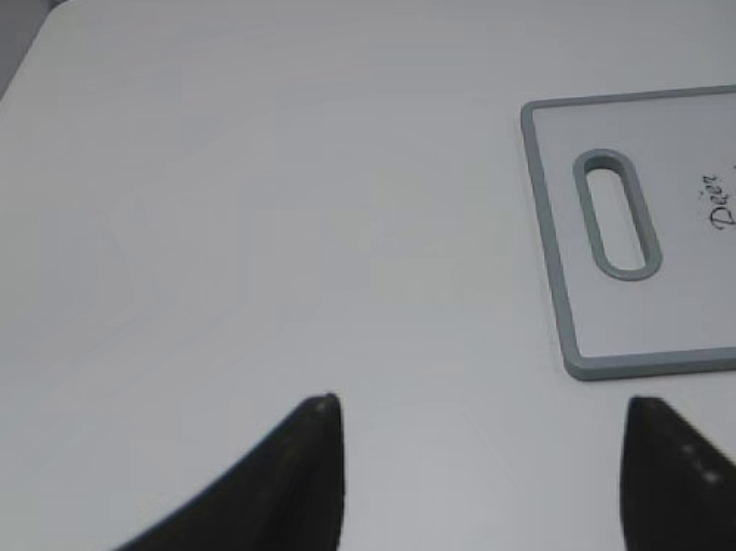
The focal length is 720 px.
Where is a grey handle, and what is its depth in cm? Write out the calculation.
Position in the image: (609, 161)
Edges: (586, 224), (647, 205)
Apparent size = sqrt((647 - 586)^2 + (224 - 205)^2) = 64 px
Real size: about 4.1 cm
Distance = focal length * real size / apparent size = 720 * 4.1 / 64 = 46.1 cm
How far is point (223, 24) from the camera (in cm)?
62.1
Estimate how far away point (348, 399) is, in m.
0.38
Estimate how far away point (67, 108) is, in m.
0.56
